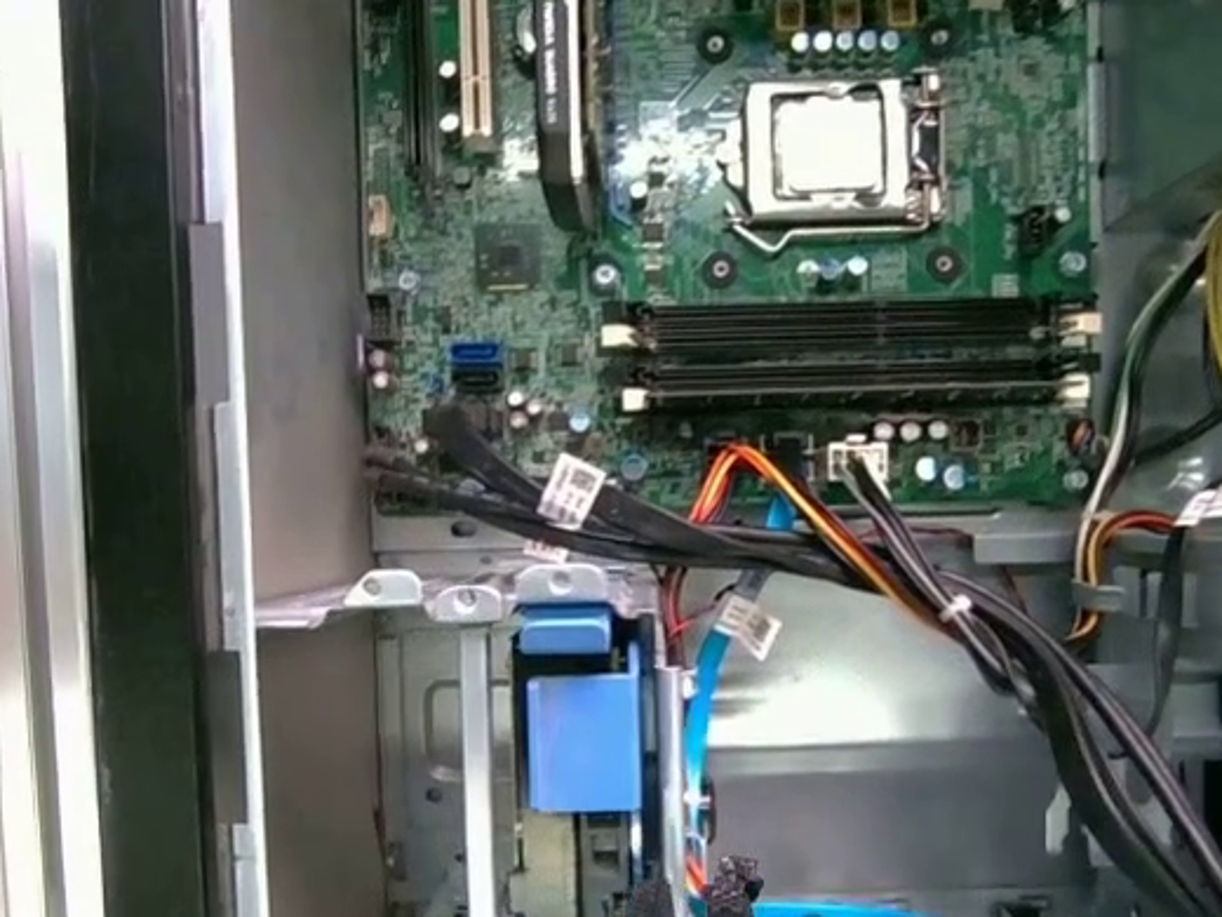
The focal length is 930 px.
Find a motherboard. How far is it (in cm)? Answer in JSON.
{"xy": [682, 217], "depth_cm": 31.2}
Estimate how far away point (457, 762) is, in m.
0.334
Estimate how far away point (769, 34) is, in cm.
30.9
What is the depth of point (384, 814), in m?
0.332
